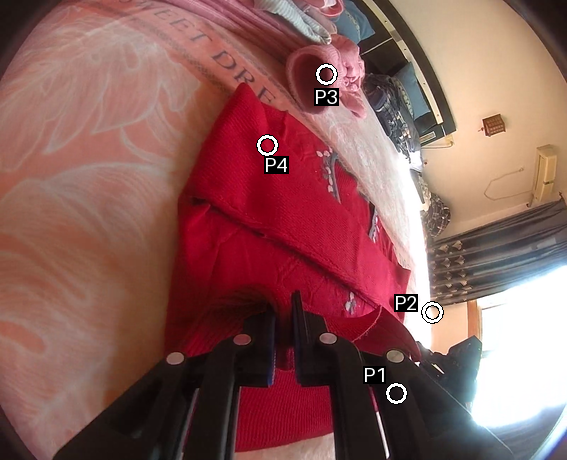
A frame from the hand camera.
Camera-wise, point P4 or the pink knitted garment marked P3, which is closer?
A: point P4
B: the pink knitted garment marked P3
A
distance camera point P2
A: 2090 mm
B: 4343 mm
A
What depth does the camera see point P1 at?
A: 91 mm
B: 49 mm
B
